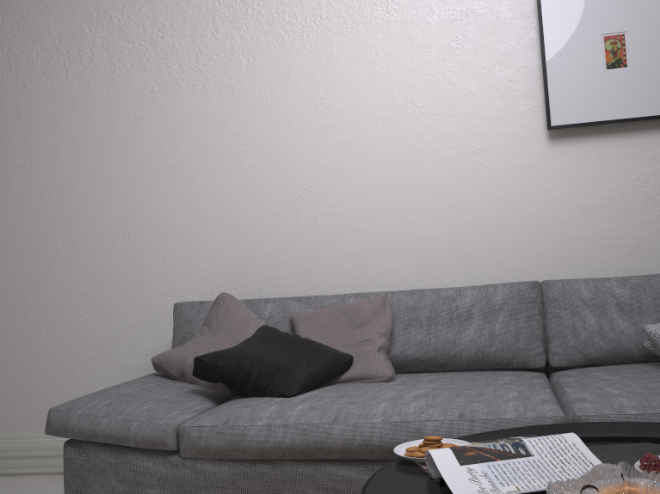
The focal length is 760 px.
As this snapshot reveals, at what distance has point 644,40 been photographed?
9.80ft

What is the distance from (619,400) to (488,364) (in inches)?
29.7

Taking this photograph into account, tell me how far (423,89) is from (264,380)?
148cm

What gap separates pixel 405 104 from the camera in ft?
10.7

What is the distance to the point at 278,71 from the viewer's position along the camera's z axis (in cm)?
337

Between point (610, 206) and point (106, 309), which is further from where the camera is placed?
point (106, 309)

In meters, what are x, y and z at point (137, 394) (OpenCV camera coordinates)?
(-0.62, 0.48, 2.49)

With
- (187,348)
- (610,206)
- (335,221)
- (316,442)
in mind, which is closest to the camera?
(316,442)

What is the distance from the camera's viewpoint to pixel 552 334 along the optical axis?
279cm

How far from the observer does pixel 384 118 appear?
10.7 ft

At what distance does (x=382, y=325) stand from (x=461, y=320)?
0.30 metres

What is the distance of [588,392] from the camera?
225 centimetres

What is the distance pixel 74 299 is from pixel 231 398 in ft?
4.08

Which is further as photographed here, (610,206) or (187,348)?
(610,206)

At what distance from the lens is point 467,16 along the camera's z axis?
3.20m

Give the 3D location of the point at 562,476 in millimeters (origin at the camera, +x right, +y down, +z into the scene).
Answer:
(422, 417, 1382)

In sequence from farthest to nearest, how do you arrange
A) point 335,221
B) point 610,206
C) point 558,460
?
point 335,221, point 610,206, point 558,460

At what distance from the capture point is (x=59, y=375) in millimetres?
3574

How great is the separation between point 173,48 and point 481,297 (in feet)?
5.91

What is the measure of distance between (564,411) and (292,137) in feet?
5.61

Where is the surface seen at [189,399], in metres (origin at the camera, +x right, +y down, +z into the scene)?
(-0.46, 0.50, 2.51)

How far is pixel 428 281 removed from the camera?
3.22 m
